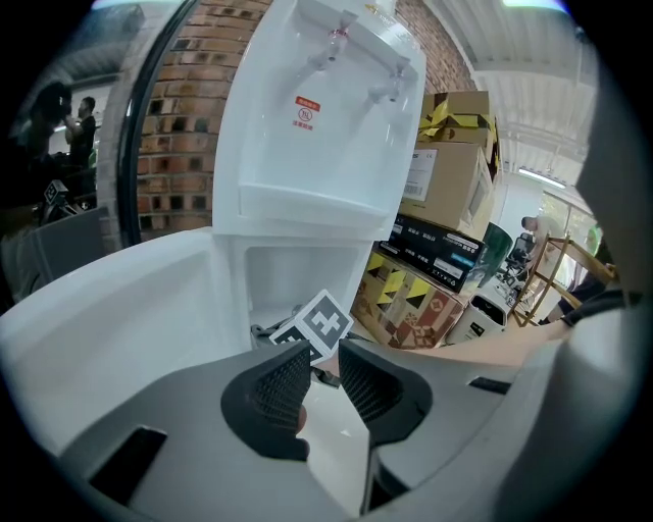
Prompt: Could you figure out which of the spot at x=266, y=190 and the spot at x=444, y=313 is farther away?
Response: the spot at x=444, y=313

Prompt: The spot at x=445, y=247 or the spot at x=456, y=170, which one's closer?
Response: the spot at x=456, y=170

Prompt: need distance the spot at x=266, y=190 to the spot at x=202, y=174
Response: 41.6 centimeters

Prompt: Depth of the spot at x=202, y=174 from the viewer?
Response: 34.8 centimeters

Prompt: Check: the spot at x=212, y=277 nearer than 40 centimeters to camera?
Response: yes

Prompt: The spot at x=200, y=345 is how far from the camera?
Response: 17.8 centimeters

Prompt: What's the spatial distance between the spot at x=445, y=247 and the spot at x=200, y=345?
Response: 58.9 centimeters

